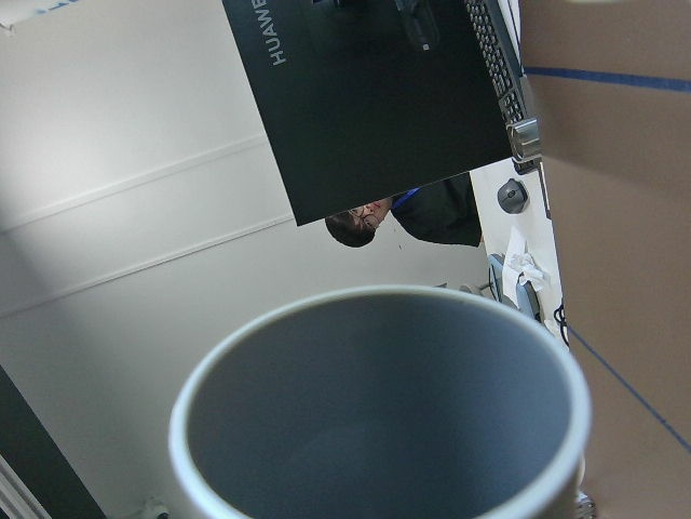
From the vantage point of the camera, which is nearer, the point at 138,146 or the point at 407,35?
the point at 407,35

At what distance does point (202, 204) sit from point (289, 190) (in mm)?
2071

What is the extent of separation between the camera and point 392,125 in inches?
27.19

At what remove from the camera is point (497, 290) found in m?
1.401

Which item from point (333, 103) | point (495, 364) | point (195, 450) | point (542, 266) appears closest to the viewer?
point (195, 450)

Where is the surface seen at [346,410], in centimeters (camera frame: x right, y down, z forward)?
(0.0, 4.3, 14.1)

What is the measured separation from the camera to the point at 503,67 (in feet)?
2.910

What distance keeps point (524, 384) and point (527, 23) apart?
598 mm

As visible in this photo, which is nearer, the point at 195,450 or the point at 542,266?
the point at 195,450

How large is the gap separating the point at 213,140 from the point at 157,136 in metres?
0.280

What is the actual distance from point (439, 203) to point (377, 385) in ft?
5.104

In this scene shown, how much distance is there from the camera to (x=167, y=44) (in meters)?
2.416

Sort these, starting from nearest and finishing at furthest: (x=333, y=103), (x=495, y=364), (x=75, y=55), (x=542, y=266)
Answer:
(x=495, y=364), (x=333, y=103), (x=542, y=266), (x=75, y=55)

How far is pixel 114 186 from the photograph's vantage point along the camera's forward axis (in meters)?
2.578

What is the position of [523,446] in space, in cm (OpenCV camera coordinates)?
(4.2, 4.5, 12.0)

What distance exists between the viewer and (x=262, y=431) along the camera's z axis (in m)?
0.123

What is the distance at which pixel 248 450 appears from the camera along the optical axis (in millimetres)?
118

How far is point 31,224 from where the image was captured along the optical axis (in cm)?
260.4

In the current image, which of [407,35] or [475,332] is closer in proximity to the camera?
[475,332]

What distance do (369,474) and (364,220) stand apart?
156.1 centimetres

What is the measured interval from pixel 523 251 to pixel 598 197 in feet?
1.985

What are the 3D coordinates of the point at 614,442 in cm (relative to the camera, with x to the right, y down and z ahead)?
(41.2, 28.4, 76.6)

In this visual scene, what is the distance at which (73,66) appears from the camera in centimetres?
241.5
